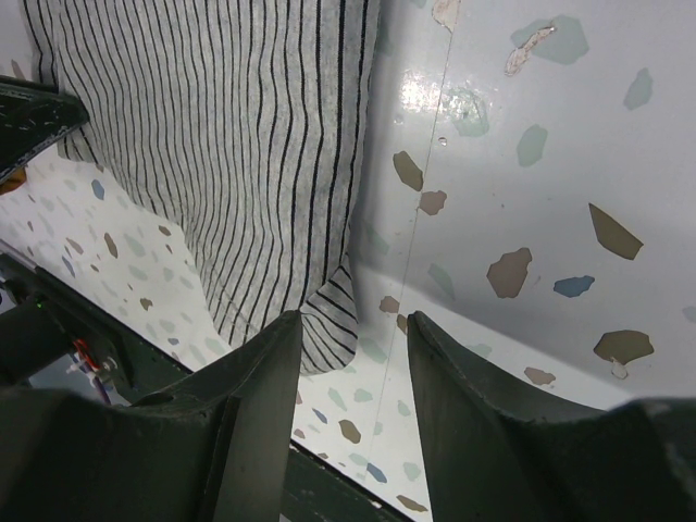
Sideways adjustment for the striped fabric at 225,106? Left: 4.9 cm.
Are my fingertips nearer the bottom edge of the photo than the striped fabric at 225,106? Yes.
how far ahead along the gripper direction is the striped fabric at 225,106 7.1 cm.
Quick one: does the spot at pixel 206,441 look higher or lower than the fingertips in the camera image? Lower.
